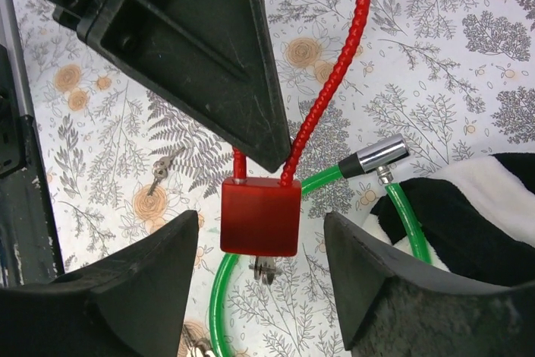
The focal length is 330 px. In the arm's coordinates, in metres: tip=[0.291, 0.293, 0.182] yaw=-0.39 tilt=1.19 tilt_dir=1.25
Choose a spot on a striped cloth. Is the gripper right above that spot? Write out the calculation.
Striped cloth: at (497, 204)
Going straight down, the gripper lands at: (260, 218)
Gap right in the image ≈ 0.164 m
Gap up in the image ≈ 0.027 m
Image right, in the arm's axes = (cos(yaw), sin(yaw)) = (cos(-0.39), sin(-0.39)) = (0.925, -0.380)
Image up, in the arm's axes = (-sin(yaw), cos(yaw)) = (0.380, 0.925)
Move = gap right × image right + gap up × image up = 0.164 × (0.925, -0.380) + 0.027 × (0.380, 0.925) = (0.162, -0.037) m
Target = tip + move = (0.291, 0.293) + (0.162, -0.037) = (0.453, 0.256) m
Length of the move = √(0.162² + (-0.037)²) = 0.166 m
Lined up (within 0.02 m)? 0.166 ≥ 0.02, so no
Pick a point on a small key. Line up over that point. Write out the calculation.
Small key: at (159, 171)
Going straight down, the gripper lands at: (260, 218)
Gap right in the image ≈ -0.145 m
Gap up in the image ≈ 0.090 m
Image right, in the arm's axes = (cos(yaw), sin(yaw)) = (cos(-0.39), sin(-0.39)) = (0.925, -0.380)
Image up, in the arm's axes = (-sin(yaw), cos(yaw)) = (0.380, 0.925)
Move = gap right × image right + gap up × image up = -0.145 × (0.925, -0.380) + 0.090 × (0.380, 0.925) = (-0.100, 0.138) m
Target = tip + move = (0.291, 0.293) + (-0.100, 0.138) = (0.191, 0.431) m
Length of the move = √((-0.100)² + 0.138²) = 0.170 m
Lined up before moving (within 0.02 m)? 0.170 ≥ 0.02, so no
